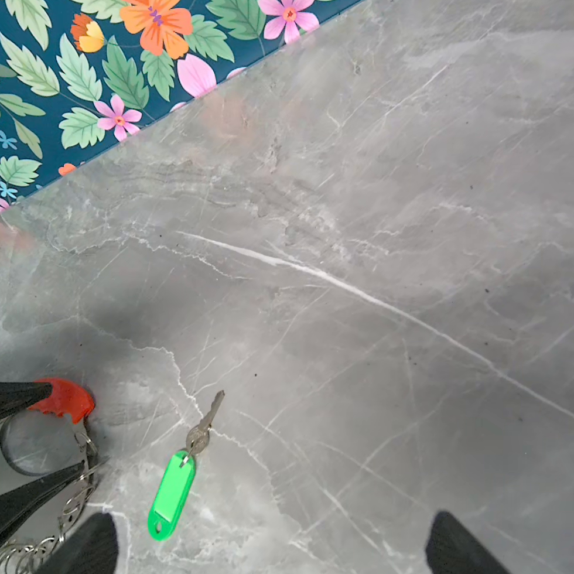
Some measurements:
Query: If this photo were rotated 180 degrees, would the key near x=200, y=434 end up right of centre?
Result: yes
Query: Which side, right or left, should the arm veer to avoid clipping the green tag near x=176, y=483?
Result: right
